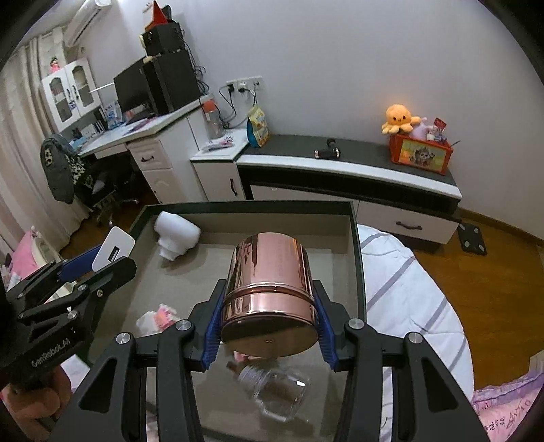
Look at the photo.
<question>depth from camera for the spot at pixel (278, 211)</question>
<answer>24.0cm.</answer>
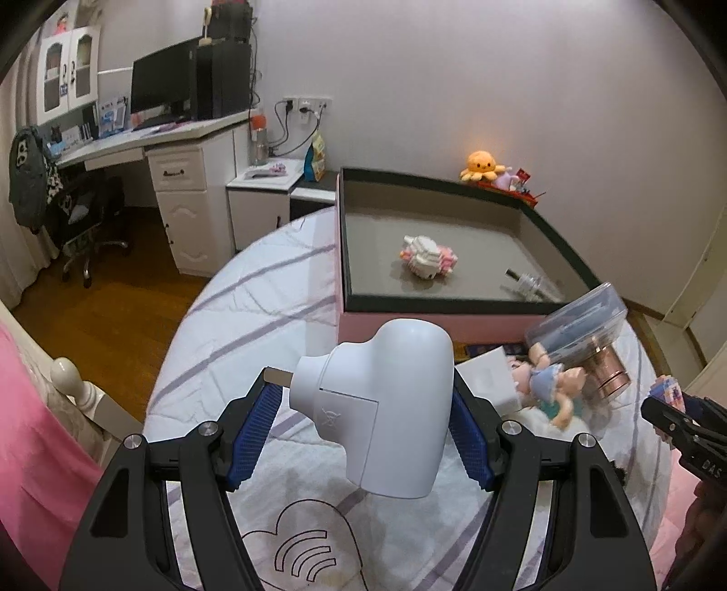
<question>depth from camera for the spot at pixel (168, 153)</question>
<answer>79.3cm.</answer>
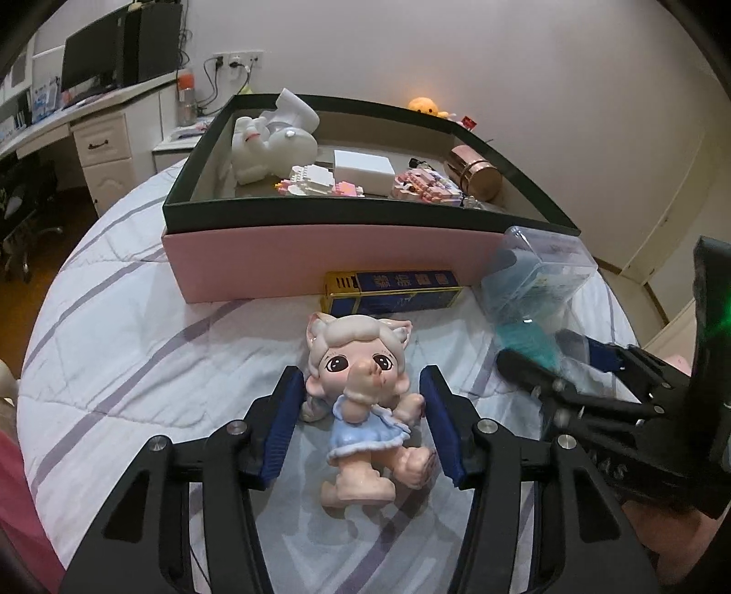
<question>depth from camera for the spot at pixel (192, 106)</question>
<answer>88.8cm.</answer>
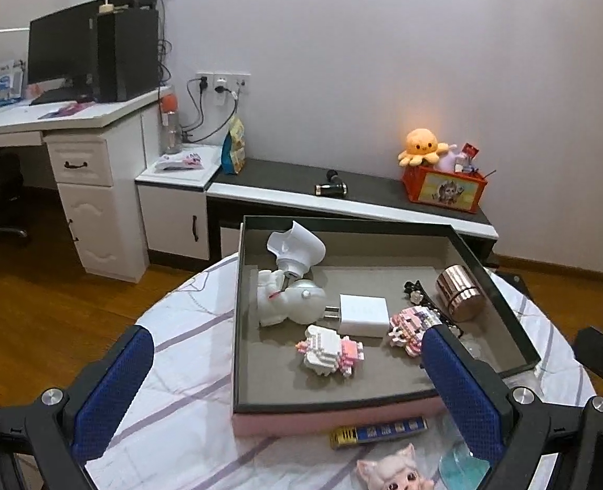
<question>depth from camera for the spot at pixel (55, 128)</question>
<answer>83.8cm.</answer>
